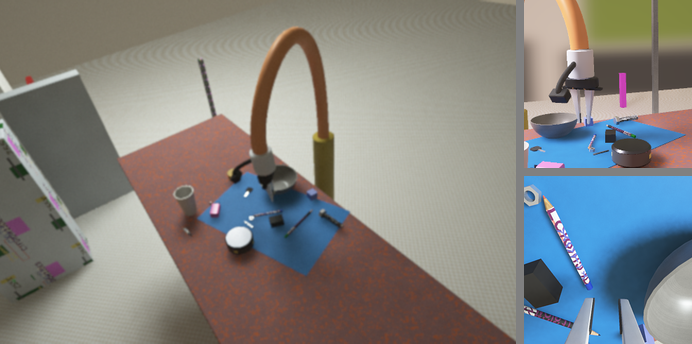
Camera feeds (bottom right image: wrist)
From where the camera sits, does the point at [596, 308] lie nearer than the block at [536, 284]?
no
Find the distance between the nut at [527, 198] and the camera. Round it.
Maybe 12 centimetres.
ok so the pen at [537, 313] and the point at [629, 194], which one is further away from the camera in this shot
My answer is the pen at [537, 313].
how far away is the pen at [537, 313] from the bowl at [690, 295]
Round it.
It's about 19 centimetres.
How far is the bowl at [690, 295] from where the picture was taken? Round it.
The camera is 18 centimetres from the bowl at [690, 295].
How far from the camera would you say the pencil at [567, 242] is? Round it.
14 centimetres, roughly.
